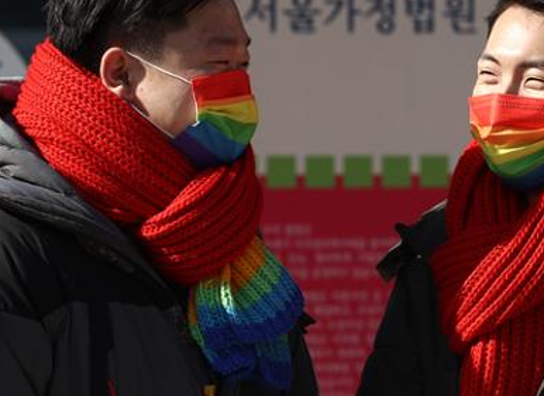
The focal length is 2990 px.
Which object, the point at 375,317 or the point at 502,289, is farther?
the point at 375,317

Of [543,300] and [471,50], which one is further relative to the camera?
[471,50]

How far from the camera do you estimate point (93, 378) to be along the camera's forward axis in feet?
15.2

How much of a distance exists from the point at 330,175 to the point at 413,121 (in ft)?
0.96

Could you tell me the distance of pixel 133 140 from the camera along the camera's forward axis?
4843 millimetres

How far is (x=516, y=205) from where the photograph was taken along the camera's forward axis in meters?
5.38

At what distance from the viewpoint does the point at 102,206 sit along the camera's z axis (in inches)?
190

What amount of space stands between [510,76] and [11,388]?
1.23 meters

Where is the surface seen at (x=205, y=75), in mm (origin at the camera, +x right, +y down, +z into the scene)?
(-111, -203, 4975)

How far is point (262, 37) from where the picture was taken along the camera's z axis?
8.77 meters

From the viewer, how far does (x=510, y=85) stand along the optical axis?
5.19m

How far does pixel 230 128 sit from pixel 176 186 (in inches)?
6.5

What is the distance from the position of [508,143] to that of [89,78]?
2.50 feet

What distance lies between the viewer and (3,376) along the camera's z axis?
4.40m

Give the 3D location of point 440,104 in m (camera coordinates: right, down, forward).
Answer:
(0.50, -0.27, 8.82)

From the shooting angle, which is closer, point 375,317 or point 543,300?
point 543,300

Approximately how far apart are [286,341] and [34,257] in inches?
30.5

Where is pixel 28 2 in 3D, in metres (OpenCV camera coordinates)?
(-0.71, -0.57, 8.78)

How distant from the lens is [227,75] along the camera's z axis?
197 inches

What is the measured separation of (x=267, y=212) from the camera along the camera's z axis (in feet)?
28.9

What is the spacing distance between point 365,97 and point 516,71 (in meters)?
3.62
